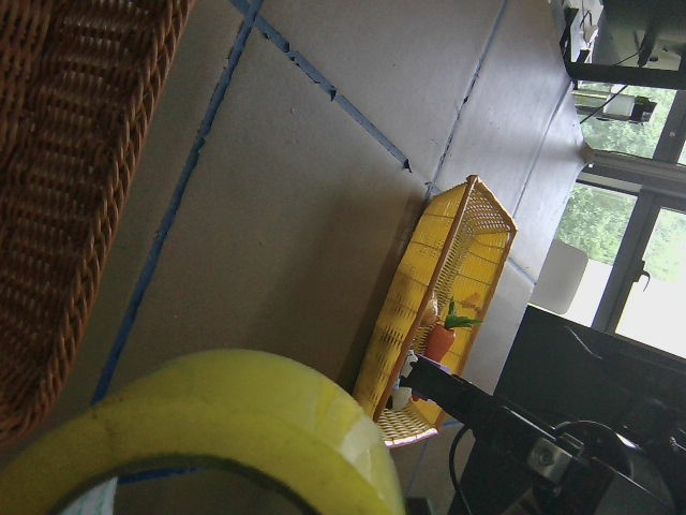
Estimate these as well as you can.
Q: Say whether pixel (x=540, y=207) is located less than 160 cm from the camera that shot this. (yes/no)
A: Yes.
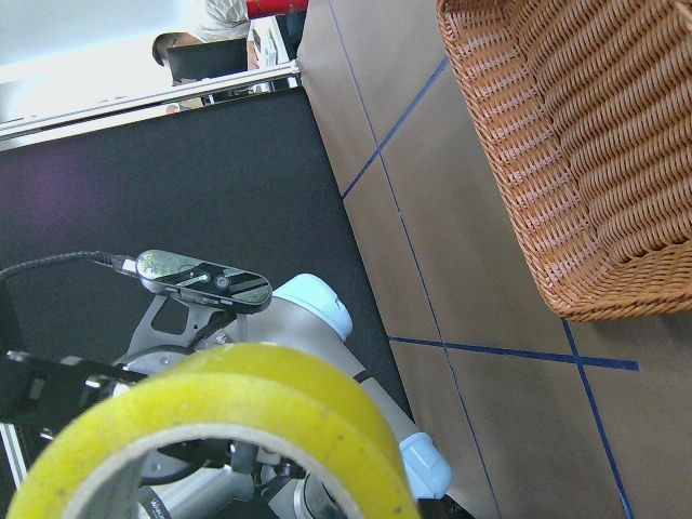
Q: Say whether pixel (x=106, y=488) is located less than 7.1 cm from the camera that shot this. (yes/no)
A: No.
